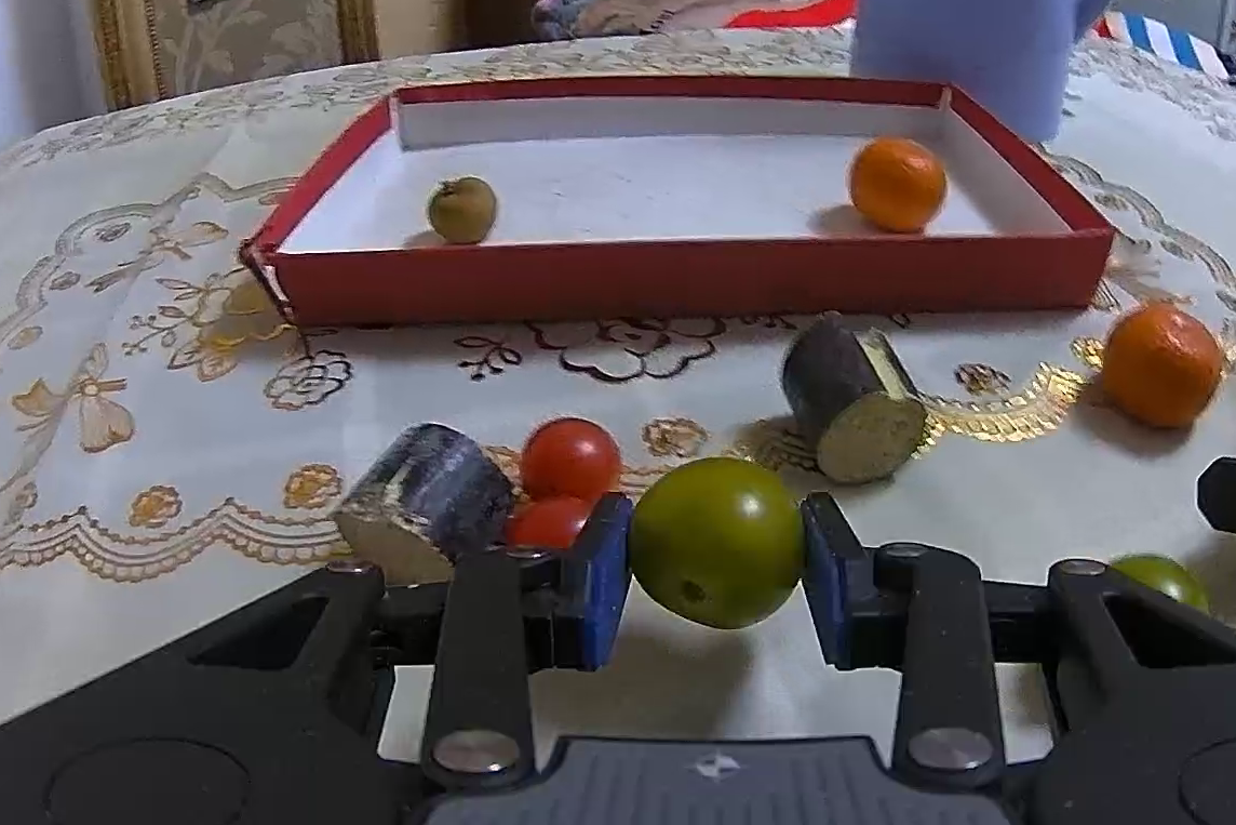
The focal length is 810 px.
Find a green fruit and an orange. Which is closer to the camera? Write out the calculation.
Green fruit: at (719, 543), depth ≈ 13.6 cm
Orange: at (1161, 366), depth ≈ 23.4 cm
Comparison: 13.6 < 23.4
Answer: green fruit
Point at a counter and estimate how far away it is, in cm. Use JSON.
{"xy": [130, 292], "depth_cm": 28.4}
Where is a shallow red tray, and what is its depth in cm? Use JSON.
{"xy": [692, 276], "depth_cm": 27.6}
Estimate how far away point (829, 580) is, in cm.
11.4
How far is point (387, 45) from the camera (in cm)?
110.5
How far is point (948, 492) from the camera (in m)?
0.220
